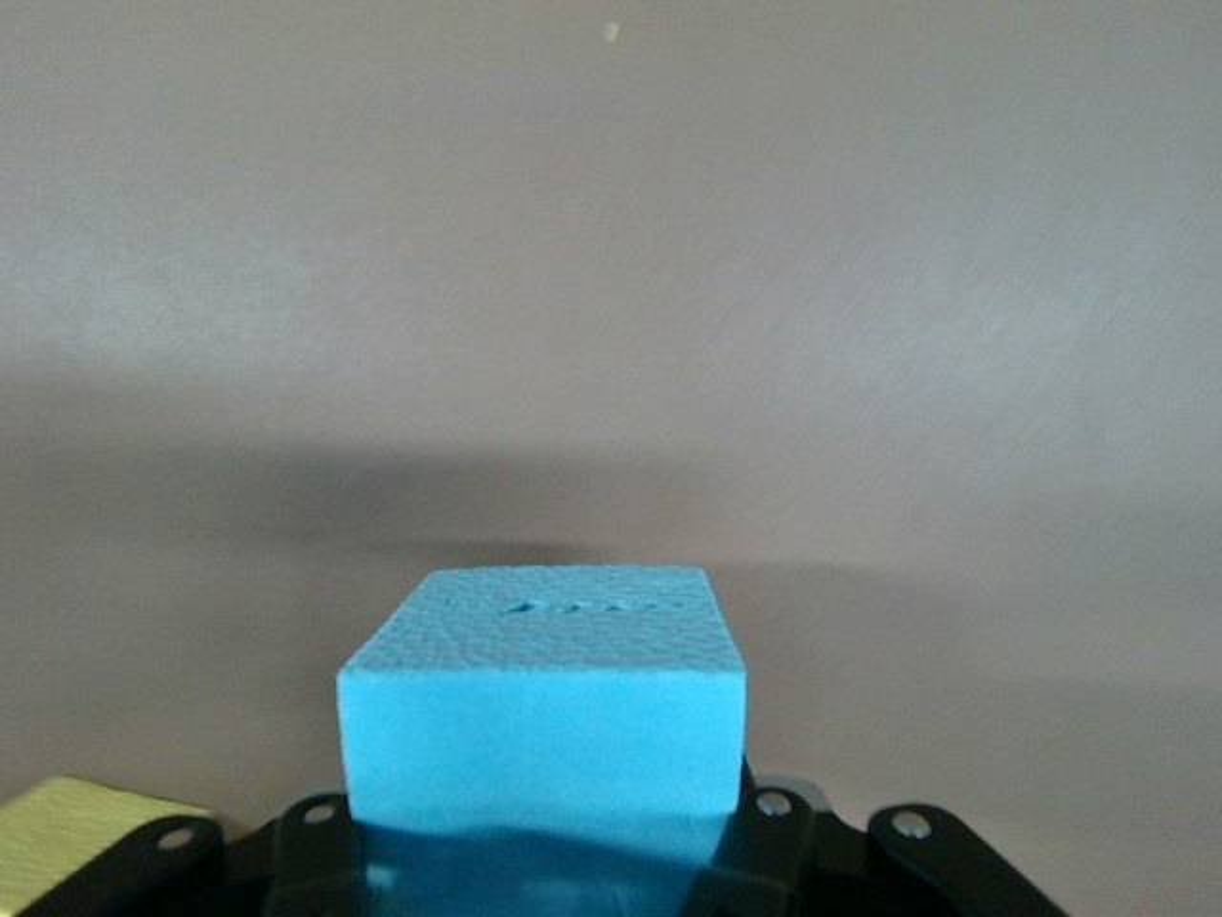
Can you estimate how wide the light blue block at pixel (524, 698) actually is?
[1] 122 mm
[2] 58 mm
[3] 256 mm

2

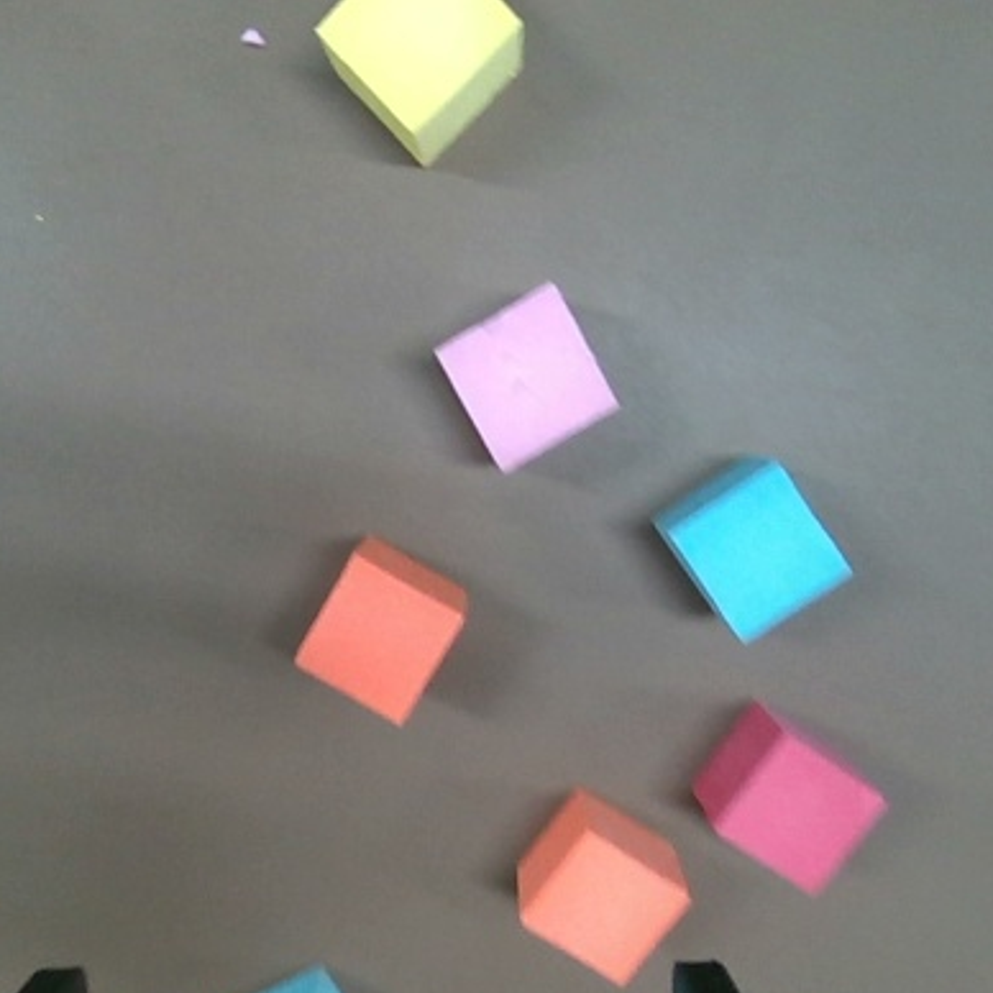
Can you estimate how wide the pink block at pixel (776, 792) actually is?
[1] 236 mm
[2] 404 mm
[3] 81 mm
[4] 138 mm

3

